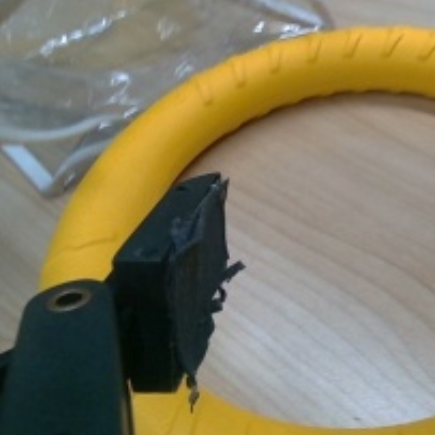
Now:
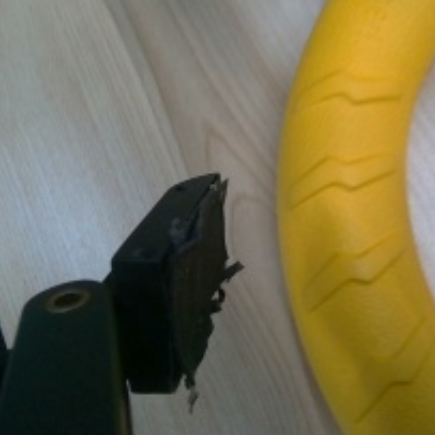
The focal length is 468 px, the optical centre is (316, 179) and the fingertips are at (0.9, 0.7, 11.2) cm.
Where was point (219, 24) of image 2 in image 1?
[5, 266]
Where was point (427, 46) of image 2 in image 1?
[140, 208]
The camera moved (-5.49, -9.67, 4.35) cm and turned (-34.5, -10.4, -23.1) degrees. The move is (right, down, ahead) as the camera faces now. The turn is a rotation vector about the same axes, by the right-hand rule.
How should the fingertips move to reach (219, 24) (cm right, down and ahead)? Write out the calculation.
In image 1: (5, 266)
Lens distortion: small
With the camera's turn undone = (5, 266) rotated by (34.5, 10.4, 23.1) degrees = (129, -141)
Disparity in y = -141 - 24 = -165 px
Pixels from centre = -141 - 179 = -320 px
Depth = (focal length × move down - pixels from centre × move ahead) / disparity = (468 × (-9.67) - (-320) × 4.35) / (-165) = (-4525.56 - (-1392)) / (-165) = -3133.56 / (-165) = 19.0 cm
Right of the camera = (x - centre x) × depth / focal length = (219 - 316) × 19.0 / 468 = -3.9 cm
Down from the camera = (y - centre y) × depth / focal length = (24 - 179) × 19.0 / 468 = -6.3 cm
From the fingertips = (right, down, depth) - fingertips = (-3.9, -6.3, 19.0) - (0.9, 0.7, 11.2) = (-4.8, -7.0, 7.8) cm
Is that point where the fingertips would close? no
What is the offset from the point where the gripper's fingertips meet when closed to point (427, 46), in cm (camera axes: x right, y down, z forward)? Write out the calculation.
In image 1: (140, 208)
Lens distortion: small
With the camera's turn undone = (140, 208) rotated by (34.5, 10.4, 23.1) degrees = (273, -158)
Disparity in y = -158 - 46 = -204 px
Pixels from centre = -158 - 179 = -337 px
Depth = (focal length × move down - pixels from centre × move ahead) / disparity = (468 × (-9.67) - (-337) × 4.35) / (-204) = (-4525.56 - (-1465.95)) / (-204) = -3059.61 / (-204) = 15.0 cm
Right of the camera = (x - centre x) × depth / focal length = (427 - 316) × 15.0 / 468 = 3.6 cm
Down from the camera = (y - centre y) × depth / focal length = (46 - 179) × 15.0 / 468 = -4.3 cm
From the fingertips = (right, down, depth) - fingertips = (3.6, -4.3, 15.0) - (0.9, 0.7, 11.2) = (2.7, -5.0, 3.8) cm
Is that point where the fingertips would close? no
